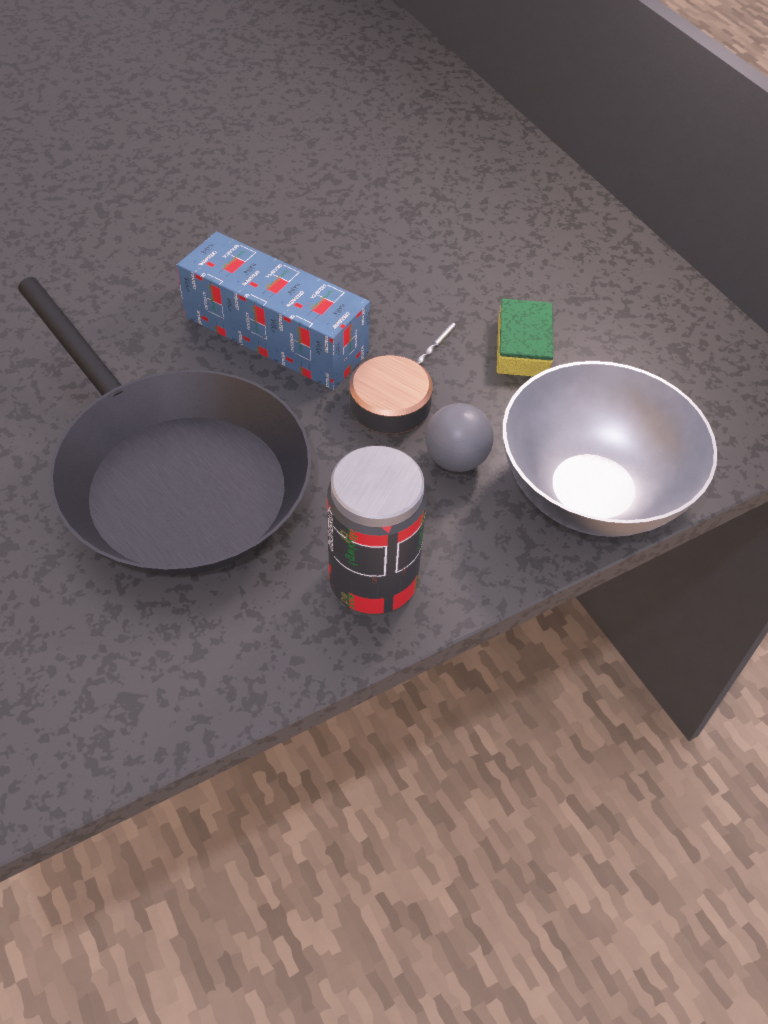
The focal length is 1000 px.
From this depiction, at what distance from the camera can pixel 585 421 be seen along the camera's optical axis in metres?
1.008

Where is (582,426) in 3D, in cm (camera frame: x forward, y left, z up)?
(100.9, -20.0, 8.6)

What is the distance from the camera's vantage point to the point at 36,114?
52.82 inches

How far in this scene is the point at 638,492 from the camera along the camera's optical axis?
0.976m

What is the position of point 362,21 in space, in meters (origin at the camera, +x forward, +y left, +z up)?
(1.517, 0.033, 0.744)

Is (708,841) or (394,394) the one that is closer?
(394,394)

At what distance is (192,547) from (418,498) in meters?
0.247

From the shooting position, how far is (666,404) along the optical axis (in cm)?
97.6

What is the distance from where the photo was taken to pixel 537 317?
1.083 m

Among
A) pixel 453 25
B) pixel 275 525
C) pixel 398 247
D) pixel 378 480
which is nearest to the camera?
pixel 378 480

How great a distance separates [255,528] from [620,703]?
94.4cm

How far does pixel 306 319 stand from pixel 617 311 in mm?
371

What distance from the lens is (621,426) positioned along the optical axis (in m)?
1.004

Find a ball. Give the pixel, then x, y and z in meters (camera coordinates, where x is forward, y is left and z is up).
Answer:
[459,437], at (0.941, -0.071, 0.070)

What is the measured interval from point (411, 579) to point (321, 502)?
0.144m

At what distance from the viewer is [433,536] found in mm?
943

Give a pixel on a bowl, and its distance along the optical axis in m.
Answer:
[608,447], 1.007 m

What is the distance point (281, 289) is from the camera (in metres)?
1.034

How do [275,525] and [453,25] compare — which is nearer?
[275,525]
